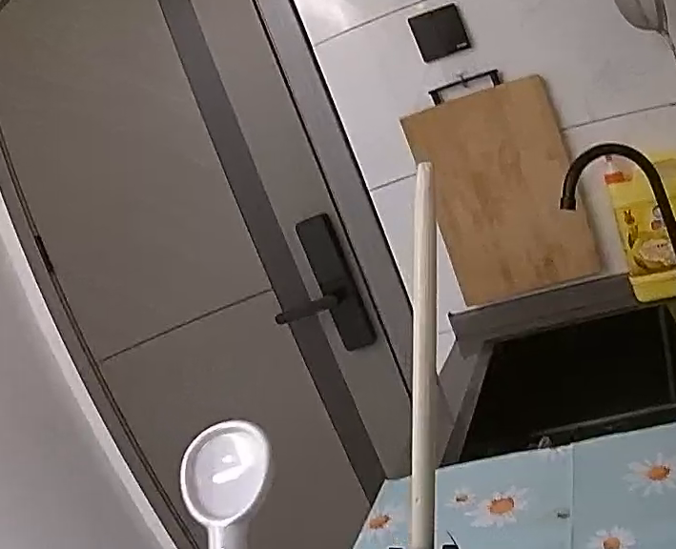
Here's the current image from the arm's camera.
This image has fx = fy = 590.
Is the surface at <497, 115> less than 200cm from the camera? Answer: yes
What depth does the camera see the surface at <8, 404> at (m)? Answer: 1.315
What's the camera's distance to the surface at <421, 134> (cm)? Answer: 101.1
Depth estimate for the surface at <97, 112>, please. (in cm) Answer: 127.4
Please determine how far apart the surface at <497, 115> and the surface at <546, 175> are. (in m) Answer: 0.133
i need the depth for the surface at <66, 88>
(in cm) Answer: 128.3
